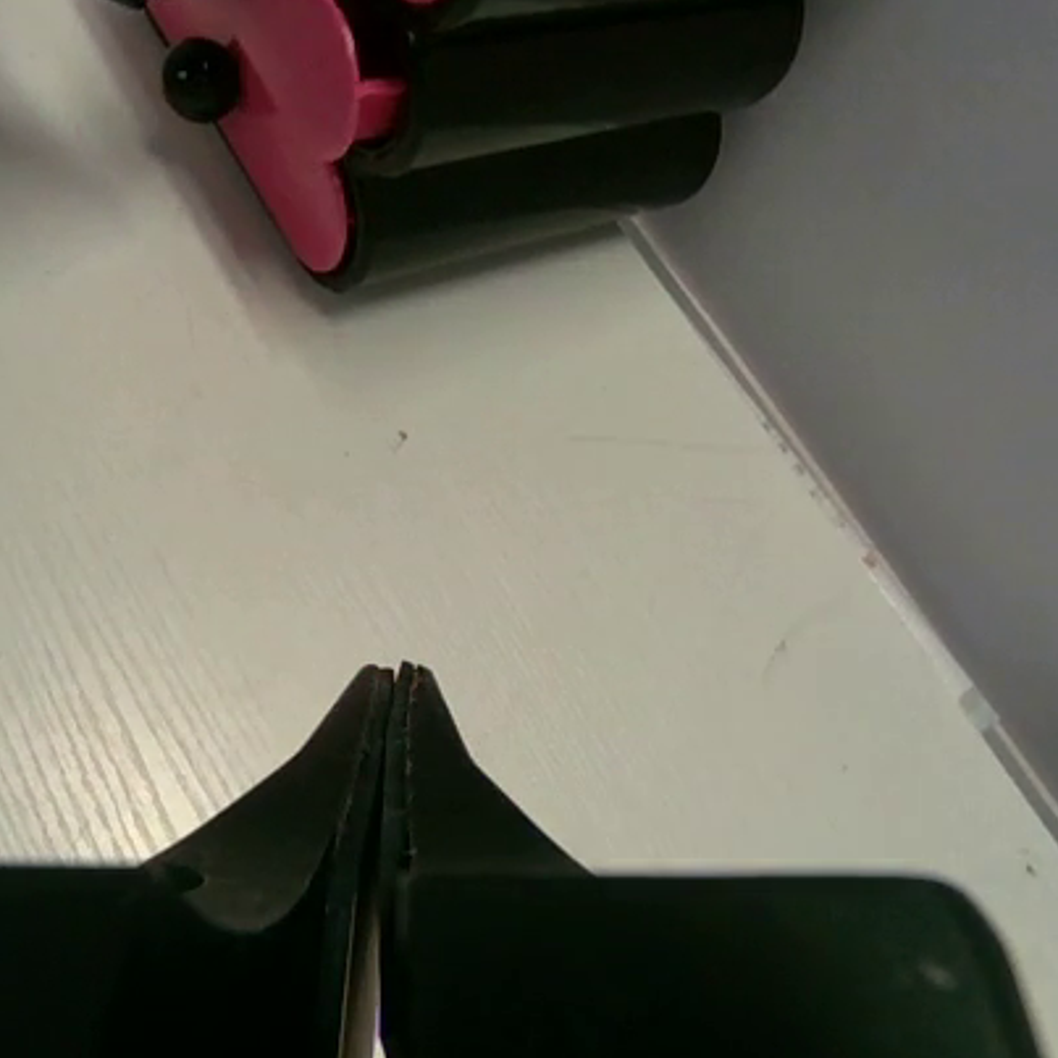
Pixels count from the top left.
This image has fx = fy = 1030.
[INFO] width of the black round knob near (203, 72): 0.028 m
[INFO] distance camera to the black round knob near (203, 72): 0.373 m
